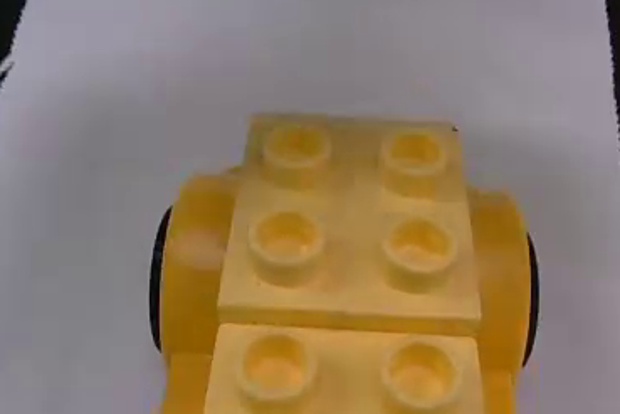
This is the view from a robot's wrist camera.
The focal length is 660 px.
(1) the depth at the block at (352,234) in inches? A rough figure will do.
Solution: 3 inches
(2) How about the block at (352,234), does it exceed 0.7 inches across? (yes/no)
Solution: yes
